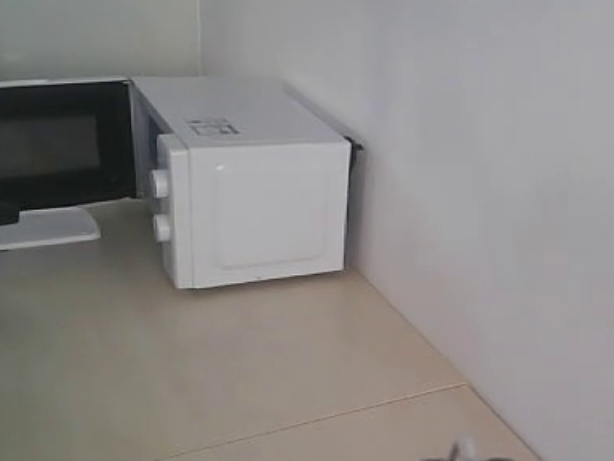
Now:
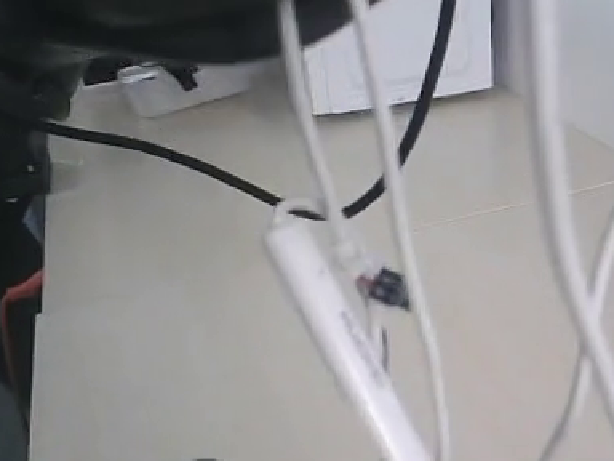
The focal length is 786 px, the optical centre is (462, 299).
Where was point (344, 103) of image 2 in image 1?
[206, 277]
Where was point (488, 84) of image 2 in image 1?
[339, 265]
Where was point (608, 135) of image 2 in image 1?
[437, 337]
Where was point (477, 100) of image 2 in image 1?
[328, 279]
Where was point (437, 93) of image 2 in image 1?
[293, 271]
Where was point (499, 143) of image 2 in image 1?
[345, 333]
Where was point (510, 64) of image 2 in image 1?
[359, 250]
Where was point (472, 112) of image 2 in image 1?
[323, 294]
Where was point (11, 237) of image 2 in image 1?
out of view
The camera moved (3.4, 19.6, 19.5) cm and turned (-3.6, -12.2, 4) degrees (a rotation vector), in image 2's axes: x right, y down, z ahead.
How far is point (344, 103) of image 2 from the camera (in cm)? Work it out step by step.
In image 1: (206, 277)
Lens distortion: small
With the camera's turn undone = (206, 277) rotated by (3.6, 12.2, -4) degrees = (378, 241)
Disparity in y = 241 - 103 = 138 px
Pixels from centre = 241 - 299 = -58 px
Depth = (focal length · move down - pixels from centre · move ahead) / disparity = (786 · 19.6 - (-58) · 19.5) / 138 = (15405.6 - (-1131)) / 138 = 16536.6 / 138 = 119.8 cm
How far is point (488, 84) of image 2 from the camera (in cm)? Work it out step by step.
In image 1: (339, 265)
Lens distortion: small
With the camera's turn undone = (339, 265) rotated by (3.6, 12.2, -4) degrees = (503, 219)
Disparity in y = 219 - 84 = 135 px
Pixels from centre = 219 - 299 = -80 px
Depth = (focal length · move down - pixels from centre · move ahead) / disparity = (786 · 19.6 - (-80) · 19.5) / 135 = (15405.6 - (-1560)) / 135 = 16965.6 / 135 = 125.7 cm
